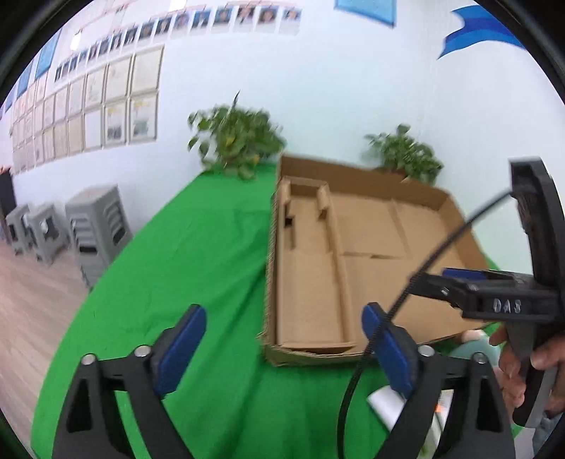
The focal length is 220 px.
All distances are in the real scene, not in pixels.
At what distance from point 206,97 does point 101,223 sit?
35.92 inches

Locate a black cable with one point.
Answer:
(423, 268)

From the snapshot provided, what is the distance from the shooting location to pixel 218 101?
1.000 m

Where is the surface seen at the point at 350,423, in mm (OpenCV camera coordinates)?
(84, 216, 187)

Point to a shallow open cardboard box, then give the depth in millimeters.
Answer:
(357, 247), 401 millimeters

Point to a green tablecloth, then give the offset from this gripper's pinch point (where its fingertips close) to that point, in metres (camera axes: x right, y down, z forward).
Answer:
(198, 268), offset (-0.161, 0.011, 0.271)

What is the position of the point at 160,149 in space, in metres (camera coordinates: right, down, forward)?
(-0.762, -0.597, 1.119)

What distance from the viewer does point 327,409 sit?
0.202m

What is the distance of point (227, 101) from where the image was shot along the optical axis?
3.303 feet

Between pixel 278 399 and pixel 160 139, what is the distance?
4.659ft

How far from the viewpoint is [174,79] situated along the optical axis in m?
0.887

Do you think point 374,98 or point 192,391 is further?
point 374,98

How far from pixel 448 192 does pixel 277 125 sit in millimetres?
962

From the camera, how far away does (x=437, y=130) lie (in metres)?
0.904

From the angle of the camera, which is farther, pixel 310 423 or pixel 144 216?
pixel 144 216

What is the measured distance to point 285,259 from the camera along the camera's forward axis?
1.051ft

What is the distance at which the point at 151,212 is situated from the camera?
133.9 centimetres

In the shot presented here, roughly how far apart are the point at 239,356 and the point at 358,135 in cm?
129.3

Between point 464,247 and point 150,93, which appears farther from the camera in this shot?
point 150,93

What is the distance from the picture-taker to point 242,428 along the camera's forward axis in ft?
0.567
